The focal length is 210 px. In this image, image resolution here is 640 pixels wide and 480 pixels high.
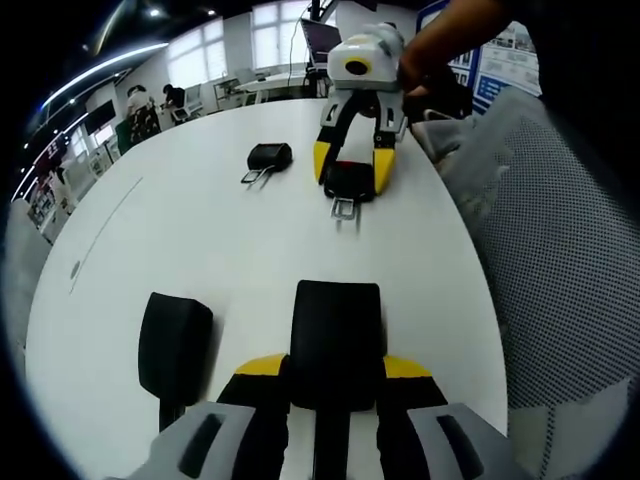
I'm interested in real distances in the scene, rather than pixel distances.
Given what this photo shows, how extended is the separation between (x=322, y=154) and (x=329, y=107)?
67mm

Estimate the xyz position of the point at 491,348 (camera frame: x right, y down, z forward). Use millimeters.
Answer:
(123, 71, 115)

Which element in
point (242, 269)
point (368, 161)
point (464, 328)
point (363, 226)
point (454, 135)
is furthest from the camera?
point (454, 135)

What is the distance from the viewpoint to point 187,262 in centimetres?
16.7

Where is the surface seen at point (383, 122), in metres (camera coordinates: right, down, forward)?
(0.059, -0.146, 0.195)

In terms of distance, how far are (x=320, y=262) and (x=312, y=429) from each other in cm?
12.1

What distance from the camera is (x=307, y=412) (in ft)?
0.329

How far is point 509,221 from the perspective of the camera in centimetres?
14.9

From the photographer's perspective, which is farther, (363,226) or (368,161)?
(368,161)

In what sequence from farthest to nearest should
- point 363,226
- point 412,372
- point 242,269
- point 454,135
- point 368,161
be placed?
point 454,135 → point 368,161 → point 363,226 → point 242,269 → point 412,372

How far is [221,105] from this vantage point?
257.5 cm

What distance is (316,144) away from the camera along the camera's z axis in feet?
0.717

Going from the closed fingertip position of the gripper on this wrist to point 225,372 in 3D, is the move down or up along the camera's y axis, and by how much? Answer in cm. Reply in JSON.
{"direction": "down", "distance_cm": 1.9}

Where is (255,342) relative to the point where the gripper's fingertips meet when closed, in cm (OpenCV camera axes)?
(-5.3, 0.0, 1.2)

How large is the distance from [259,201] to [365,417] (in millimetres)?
216

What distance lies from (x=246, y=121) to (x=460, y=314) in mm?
567

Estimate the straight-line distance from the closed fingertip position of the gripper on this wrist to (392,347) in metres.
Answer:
0.038

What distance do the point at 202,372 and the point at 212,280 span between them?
0.076 meters

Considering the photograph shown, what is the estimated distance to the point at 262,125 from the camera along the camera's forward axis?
1.258 feet

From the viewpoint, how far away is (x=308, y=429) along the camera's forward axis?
93mm

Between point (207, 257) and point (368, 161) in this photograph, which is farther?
point (368, 161)

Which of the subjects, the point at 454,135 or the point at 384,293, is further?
the point at 454,135

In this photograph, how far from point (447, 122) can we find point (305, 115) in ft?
2.554

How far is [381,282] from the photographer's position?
154mm

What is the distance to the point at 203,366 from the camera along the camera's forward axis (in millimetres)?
112

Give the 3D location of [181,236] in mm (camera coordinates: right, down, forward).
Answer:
(-160, -21, 187)

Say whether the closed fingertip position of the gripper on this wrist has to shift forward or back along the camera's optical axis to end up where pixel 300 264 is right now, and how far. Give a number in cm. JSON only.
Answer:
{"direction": "forward", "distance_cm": 4.9}
